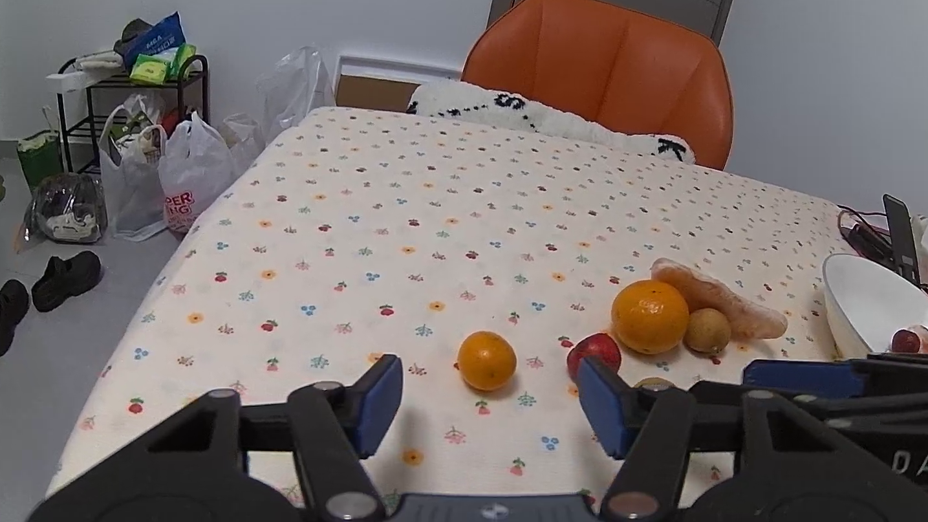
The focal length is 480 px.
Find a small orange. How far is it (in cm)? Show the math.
Position in the image: (487, 360)
Opposite edges: (460, 345), (511, 379)
Apparent span = √((511 − 460)² + (379 − 345)²) = 61 px
Physical span ≈ 2.5 cm
Distance from the camera = focal length × physical span / apparent span = 480 × 2.5 / 61 = 19.7 cm
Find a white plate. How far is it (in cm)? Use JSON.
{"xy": [874, 301], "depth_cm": 31.4}
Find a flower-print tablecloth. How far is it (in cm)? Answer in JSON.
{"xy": [434, 220], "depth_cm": 30.7}
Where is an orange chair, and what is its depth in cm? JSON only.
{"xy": [602, 71], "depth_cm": 82.0}
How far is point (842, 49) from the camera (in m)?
1.009
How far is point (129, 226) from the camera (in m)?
1.254
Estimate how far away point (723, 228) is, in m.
0.401
